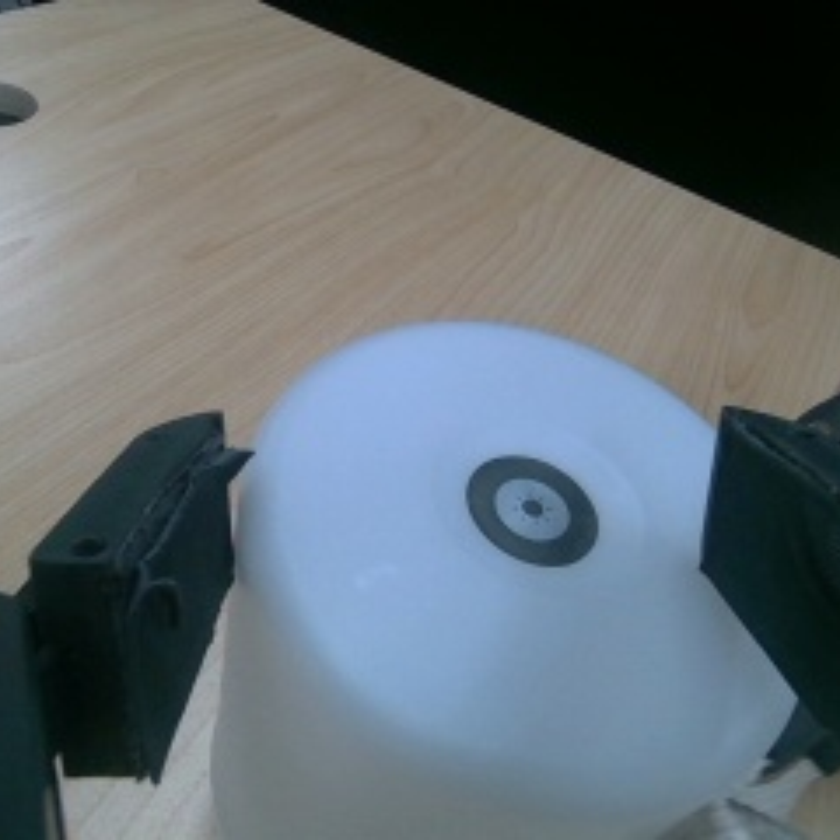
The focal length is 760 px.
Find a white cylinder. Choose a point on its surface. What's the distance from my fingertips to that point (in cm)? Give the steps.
Where the fingertips would meet: at (453, 470), depth ≈ 11.4 cm
White cylinder: at (505, 680), depth ≈ 8.3 cm
Ahead = object depth - fingertip depth = 8.3 - 11.4 = -3.1 cm
Right of the fingertips ≈ 0.3 cm
Down from the fingertips ≈ 2.1 cm
Distance = √(ahead² + right² + down²) = √((-3.1)² + 0.3² + 2.1²) = 3.8 cm
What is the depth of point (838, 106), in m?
0.522
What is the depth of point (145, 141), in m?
0.385
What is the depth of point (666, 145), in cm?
59.0
